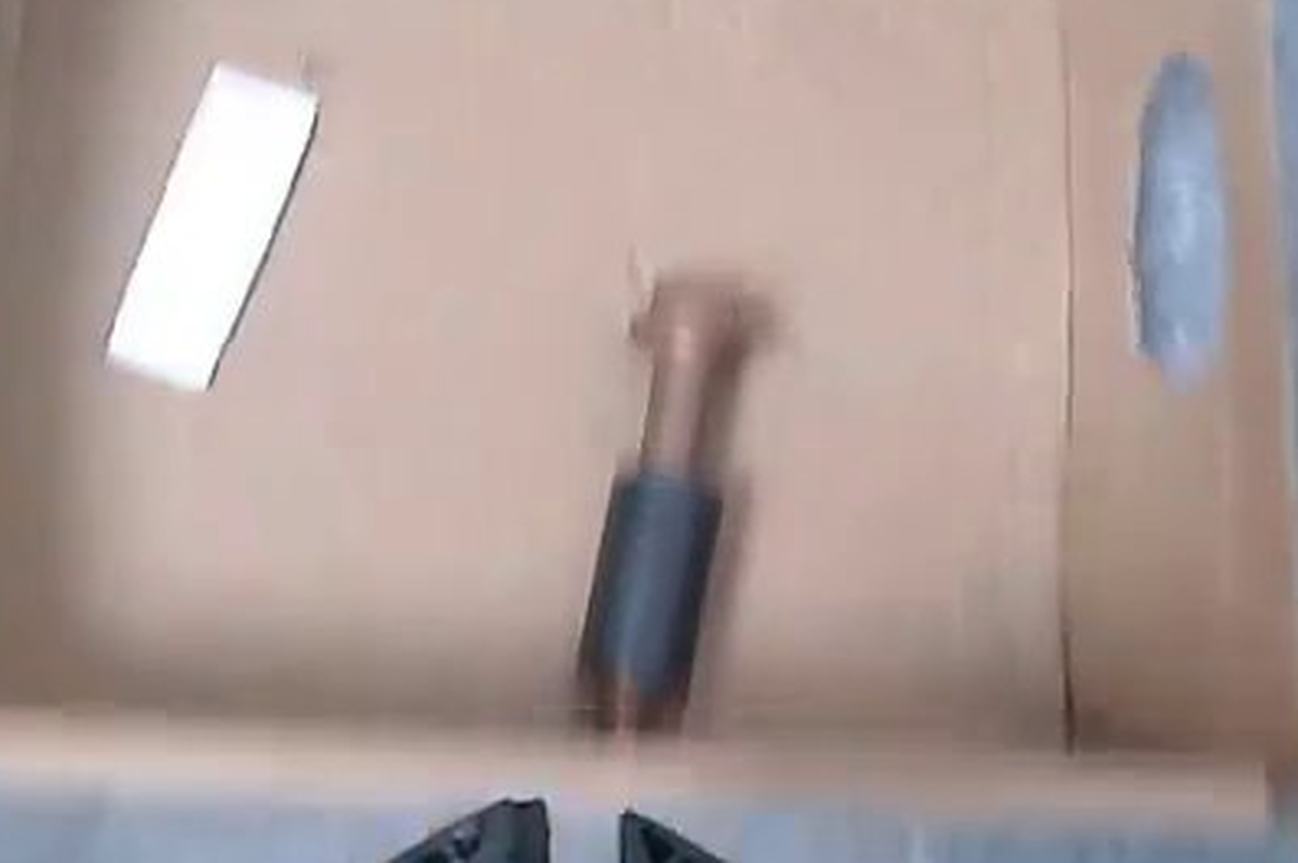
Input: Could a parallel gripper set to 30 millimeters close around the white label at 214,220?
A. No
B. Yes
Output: B. Yes
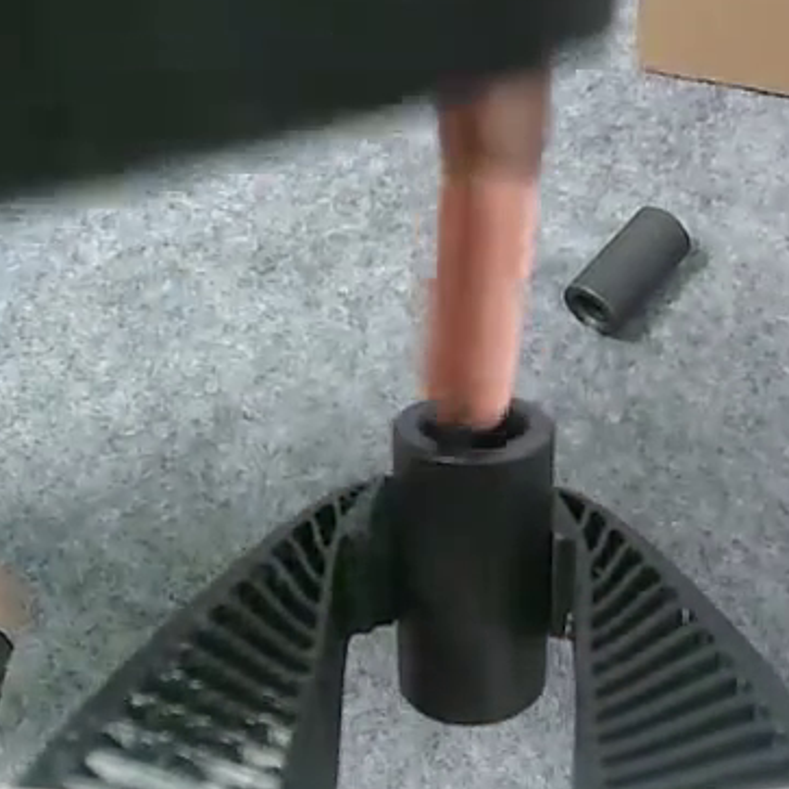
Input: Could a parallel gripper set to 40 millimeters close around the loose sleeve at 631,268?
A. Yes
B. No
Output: A. Yes
